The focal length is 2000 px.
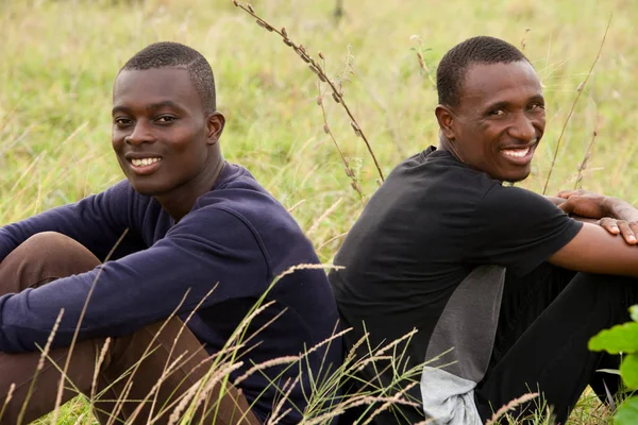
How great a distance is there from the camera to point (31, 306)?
4.95 metres

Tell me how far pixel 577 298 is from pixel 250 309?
116 cm

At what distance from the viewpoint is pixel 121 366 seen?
5262 millimetres

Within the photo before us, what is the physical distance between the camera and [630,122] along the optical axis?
13258 mm

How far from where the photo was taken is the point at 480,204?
5543mm

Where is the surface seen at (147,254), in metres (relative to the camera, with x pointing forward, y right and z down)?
(5.05, -0.43, 0.11)

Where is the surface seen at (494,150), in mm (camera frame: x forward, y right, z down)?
(5980, 526, -186)

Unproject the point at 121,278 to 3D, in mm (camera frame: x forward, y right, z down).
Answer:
(4965, -489, 165)

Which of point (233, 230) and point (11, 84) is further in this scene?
point (11, 84)

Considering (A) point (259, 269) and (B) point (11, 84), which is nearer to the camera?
(A) point (259, 269)

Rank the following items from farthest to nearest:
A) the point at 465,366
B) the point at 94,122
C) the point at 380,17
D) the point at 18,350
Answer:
the point at 380,17, the point at 94,122, the point at 465,366, the point at 18,350

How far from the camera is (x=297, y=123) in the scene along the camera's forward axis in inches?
464

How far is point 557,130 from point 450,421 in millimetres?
6637

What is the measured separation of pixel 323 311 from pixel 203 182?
0.55 meters

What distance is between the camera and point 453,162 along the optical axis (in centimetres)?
584

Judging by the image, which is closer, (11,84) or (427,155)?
(427,155)

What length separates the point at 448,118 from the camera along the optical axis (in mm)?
6090

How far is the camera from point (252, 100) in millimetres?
12844

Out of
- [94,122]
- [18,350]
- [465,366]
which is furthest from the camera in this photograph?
[94,122]

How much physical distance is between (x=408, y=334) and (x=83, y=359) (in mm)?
885

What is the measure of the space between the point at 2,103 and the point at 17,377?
7041 mm

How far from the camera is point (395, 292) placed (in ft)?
18.9

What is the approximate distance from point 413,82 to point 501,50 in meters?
7.29
